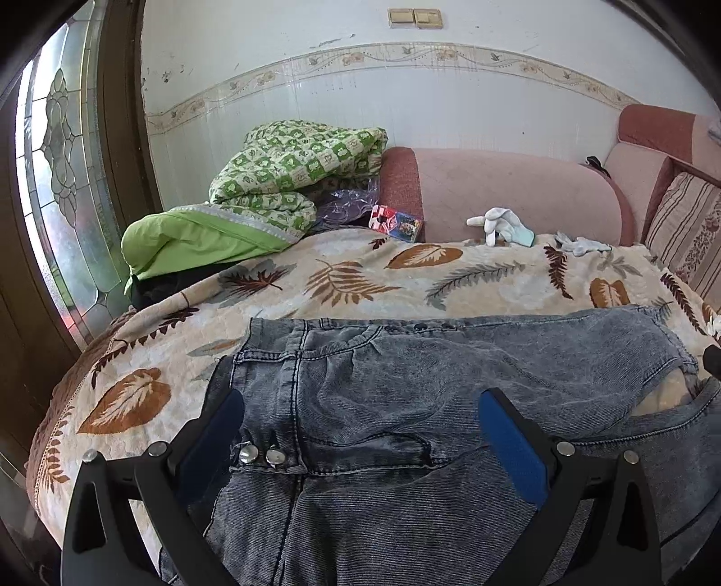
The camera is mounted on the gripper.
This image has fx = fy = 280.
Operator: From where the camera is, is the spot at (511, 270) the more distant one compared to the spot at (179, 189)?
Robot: nope
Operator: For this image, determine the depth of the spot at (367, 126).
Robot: 740 mm
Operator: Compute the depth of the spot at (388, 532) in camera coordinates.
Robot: 128 mm
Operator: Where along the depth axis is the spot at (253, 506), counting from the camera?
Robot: 142 mm
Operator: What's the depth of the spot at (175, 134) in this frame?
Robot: 759 mm
